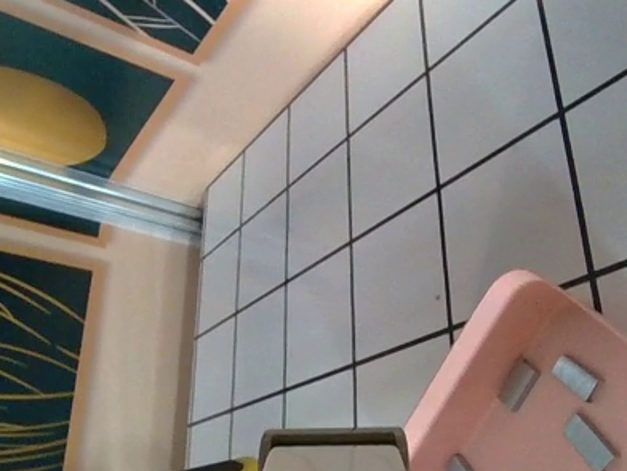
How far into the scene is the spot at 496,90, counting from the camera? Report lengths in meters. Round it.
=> About 0.41 meters from the camera.
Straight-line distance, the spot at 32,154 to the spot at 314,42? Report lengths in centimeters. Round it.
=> ~38 centimeters
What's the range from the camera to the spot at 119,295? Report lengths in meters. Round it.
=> Estimated at 0.79 meters.
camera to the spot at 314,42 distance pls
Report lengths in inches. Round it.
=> 23 inches, roughly.
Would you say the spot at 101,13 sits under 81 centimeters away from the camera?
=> yes
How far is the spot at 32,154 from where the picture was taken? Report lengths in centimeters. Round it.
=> Its depth is about 76 centimeters.
